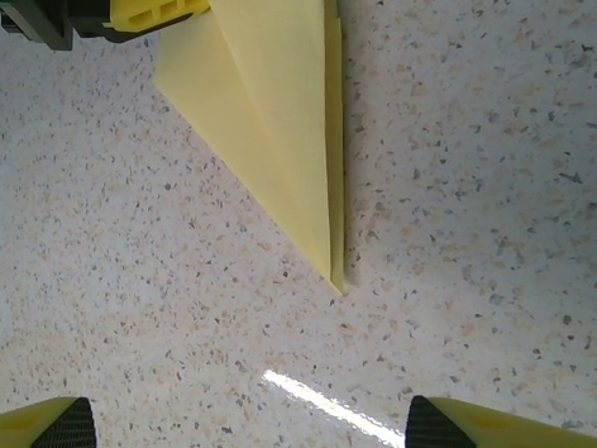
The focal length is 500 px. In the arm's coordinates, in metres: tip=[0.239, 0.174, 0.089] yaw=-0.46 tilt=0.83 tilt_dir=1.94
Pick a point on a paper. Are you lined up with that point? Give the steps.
Paper: pixel (248, 68)
Going straight down, the gripper lands at: (413, 357)
Error right in the picture ≈ -0.060 m
Error up in the picture ≈ 0.108 m
Picture right, in the arm's axes = (cos(yaw), sin(yaw)) = (cos(-0.46), sin(-0.46)) = (0.896, -0.444)
Picture up, in the arm's axes = (-sin(yaw), cos(yaw)) = (0.444, 0.896)
Move = error right × picture right + error up × picture up = -0.060 × (0.896, -0.444) + 0.108 × (0.444, 0.896) = (-0.006, 0.123) m
Goal = tip + move = (0.239, 0.174) + (-0.006, 0.123) = (0.233, 0.297) m
Length of the move = √((-0.006)² + 0.123²) = 0.123 m
Lined up (within 0.02 m)? 0.123 ≥ 0.02, so no
